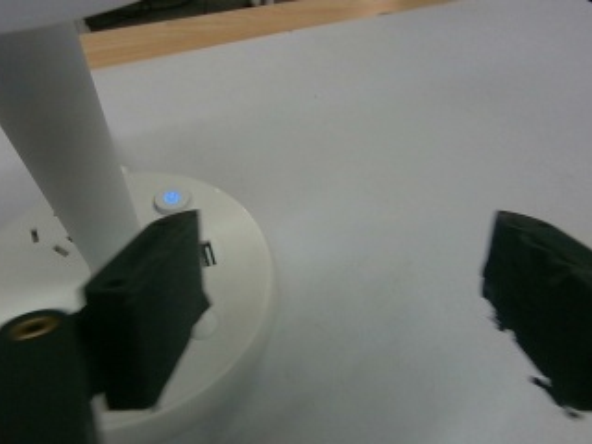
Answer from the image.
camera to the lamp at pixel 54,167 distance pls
10.4 cm
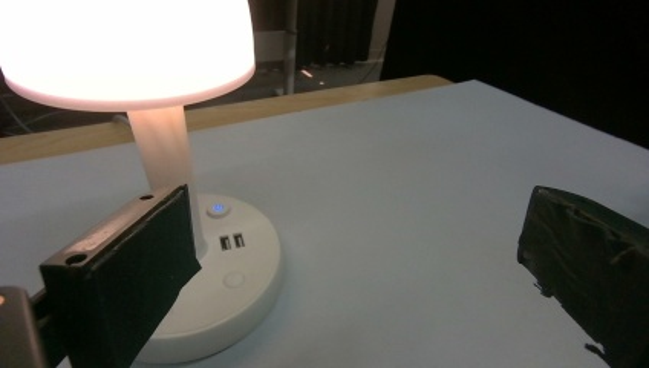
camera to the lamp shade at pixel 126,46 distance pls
11.6 cm
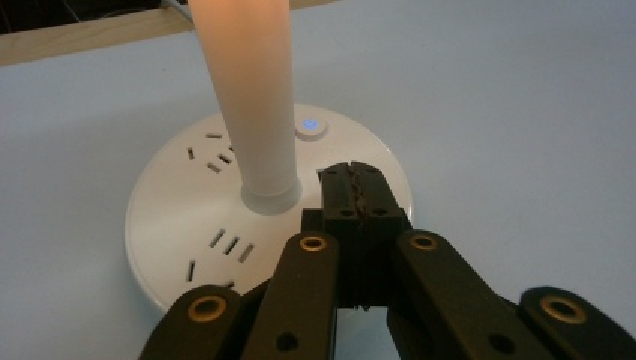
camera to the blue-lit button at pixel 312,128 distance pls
15.6 cm
